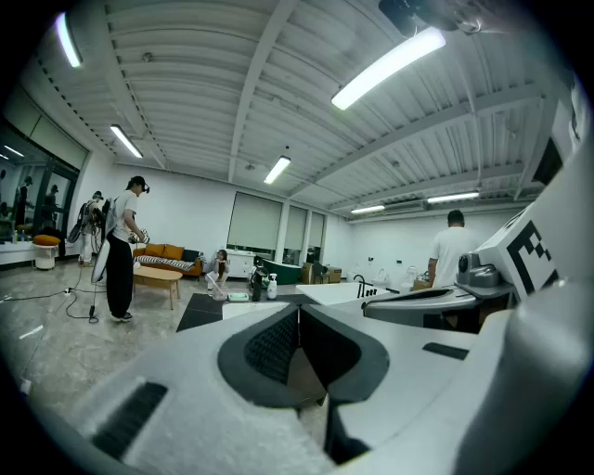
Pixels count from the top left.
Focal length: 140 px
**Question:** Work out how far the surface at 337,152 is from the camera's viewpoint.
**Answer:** 234.0 cm

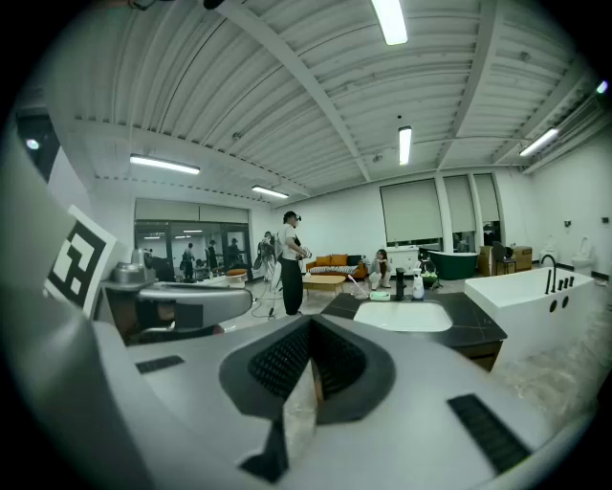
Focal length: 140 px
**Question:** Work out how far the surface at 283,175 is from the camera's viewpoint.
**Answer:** 351.0 cm

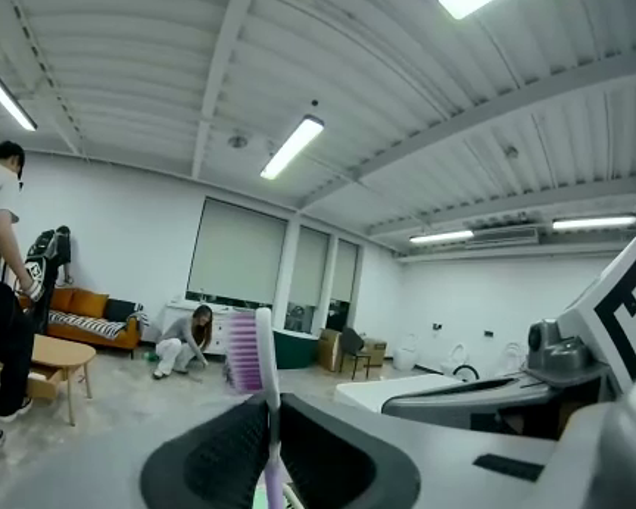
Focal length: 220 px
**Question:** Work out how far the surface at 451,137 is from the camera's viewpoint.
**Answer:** 196.4 cm

